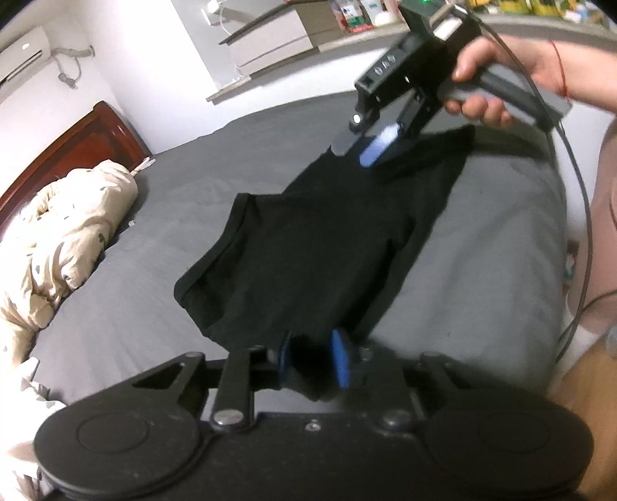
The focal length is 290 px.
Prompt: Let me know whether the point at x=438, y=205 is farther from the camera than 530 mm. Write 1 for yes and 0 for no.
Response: 0

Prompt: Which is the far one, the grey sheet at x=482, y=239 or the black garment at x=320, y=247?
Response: the black garment

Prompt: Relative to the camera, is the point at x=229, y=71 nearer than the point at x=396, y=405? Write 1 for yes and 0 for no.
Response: 0

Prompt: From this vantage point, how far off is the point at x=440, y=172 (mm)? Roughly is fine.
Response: 262 mm

